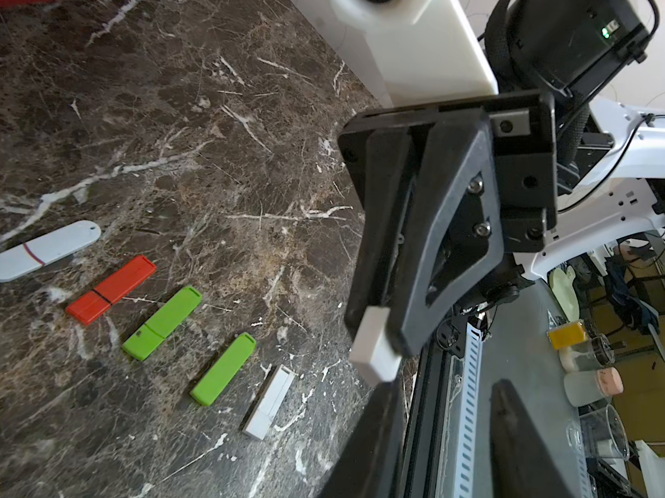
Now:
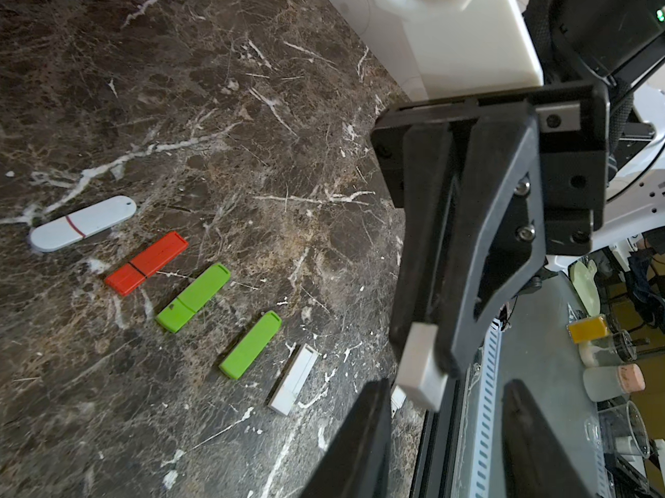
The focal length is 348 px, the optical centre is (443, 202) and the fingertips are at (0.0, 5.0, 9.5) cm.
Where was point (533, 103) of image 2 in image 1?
[487, 110]
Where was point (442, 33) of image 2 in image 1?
[398, 45]
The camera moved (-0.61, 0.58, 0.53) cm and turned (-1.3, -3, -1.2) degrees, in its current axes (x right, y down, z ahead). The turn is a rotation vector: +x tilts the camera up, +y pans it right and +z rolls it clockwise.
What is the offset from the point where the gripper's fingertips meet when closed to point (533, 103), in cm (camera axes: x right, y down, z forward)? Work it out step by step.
In image 1: (487, 110)
Lens distortion: small, but non-square pixels can throw off triangulation
Depth ≈ 14.1 cm
Right of the camera ≈ 3.6 cm
Down from the camera ≈ -3.8 cm
Offset = (right, down, depth) - fingertips = (3.6, -3.8, 14.1) - (0.0, 5.0, 9.5) = (3.6, -8.8, 4.6) cm
Would closing now pinch that exact spot? no
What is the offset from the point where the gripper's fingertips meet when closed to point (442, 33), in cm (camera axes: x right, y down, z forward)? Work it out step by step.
In image 1: (398, 45)
Lens distortion: small, but non-square pixels can throw off triangulation
Depth ≈ 12.8 cm
Right of the camera ≈ -0.1 cm
Down from the camera ≈ -5.8 cm
Offset = (right, down, depth) - fingertips = (-0.1, -5.8, 12.8) - (0.0, 5.0, 9.5) = (-0.1, -10.8, 3.3) cm
Would closing now pinch that exact spot? no
